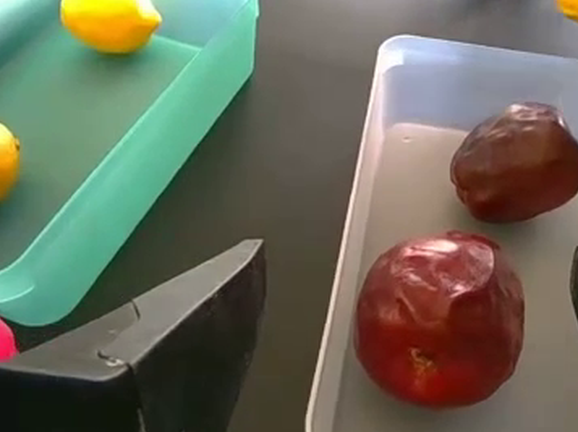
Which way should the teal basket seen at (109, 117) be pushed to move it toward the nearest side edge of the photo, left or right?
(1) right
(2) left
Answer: (2) left
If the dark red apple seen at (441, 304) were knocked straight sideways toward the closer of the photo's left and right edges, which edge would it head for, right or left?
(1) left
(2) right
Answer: (2) right
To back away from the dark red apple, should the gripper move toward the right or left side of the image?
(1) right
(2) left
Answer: (2) left
